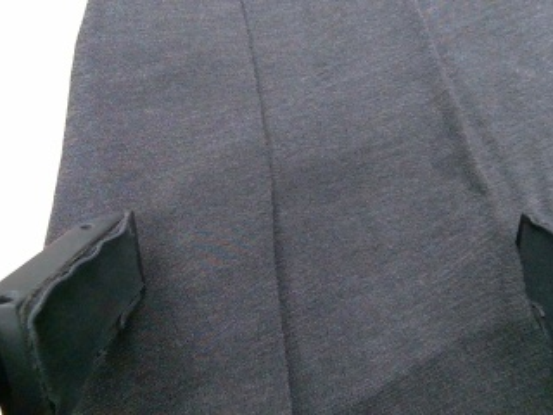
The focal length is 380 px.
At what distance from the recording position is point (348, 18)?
0.565 ft

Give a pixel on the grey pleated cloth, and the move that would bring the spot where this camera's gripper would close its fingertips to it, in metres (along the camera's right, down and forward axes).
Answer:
(339,156), offset (0.008, -0.024, 0.019)

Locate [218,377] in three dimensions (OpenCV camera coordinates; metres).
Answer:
(-0.014, 0.042, 0.093)

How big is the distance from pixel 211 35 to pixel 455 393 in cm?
16.5

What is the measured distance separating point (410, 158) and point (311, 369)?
0.079 meters

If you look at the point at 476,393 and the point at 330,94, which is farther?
the point at 330,94

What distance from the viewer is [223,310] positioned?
99 millimetres

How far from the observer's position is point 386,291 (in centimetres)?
10.4

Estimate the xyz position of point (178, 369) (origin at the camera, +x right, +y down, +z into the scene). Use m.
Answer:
(-0.024, 0.040, 0.094)

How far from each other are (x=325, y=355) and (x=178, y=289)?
0.043 meters

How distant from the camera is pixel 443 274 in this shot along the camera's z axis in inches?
4.14

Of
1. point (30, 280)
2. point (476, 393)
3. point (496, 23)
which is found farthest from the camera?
point (496, 23)

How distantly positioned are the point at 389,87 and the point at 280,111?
0.046 metres

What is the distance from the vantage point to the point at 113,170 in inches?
4.93

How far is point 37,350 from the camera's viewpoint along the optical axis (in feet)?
0.194

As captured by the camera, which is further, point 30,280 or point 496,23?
point 496,23

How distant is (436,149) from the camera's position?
0.131 metres

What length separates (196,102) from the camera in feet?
0.482
